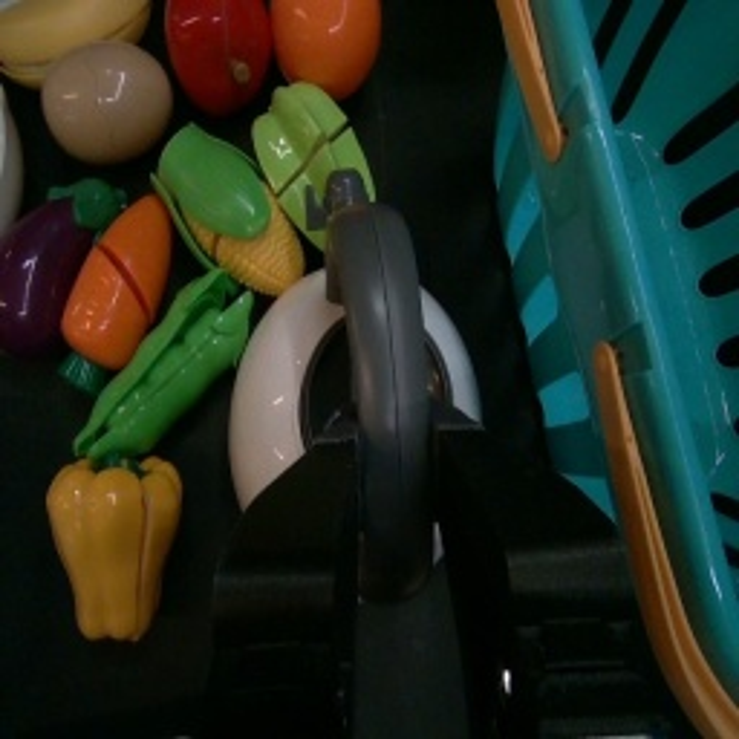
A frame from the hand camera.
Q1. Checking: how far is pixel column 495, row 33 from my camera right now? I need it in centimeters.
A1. 28.1 centimeters

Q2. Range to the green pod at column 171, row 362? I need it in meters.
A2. 0.200 meters

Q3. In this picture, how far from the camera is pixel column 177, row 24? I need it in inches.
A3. 8.4 inches

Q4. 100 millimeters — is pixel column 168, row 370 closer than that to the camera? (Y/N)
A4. N

